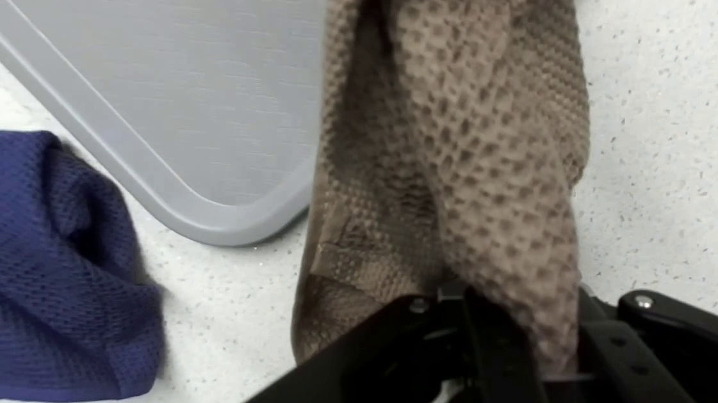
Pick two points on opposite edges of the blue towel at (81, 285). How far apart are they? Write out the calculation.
True span ≈ 13.3 cm
Edge pixels: (81, 161), (81, 400)
Apparent span = 400 - 161 = 239 px
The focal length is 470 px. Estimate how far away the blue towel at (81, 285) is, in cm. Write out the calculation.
Distance from the camera = focal length * true span / apparent span = 470 * 13.3 / 239 = 26.2 cm
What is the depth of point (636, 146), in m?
0.253
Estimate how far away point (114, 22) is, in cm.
25.2
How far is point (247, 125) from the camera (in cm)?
26.4
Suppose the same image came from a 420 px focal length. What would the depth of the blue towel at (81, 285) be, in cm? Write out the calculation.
Distance from the camera = focal length * true span / apparent span = 420 * 13.3 / 239 = 23.4 cm
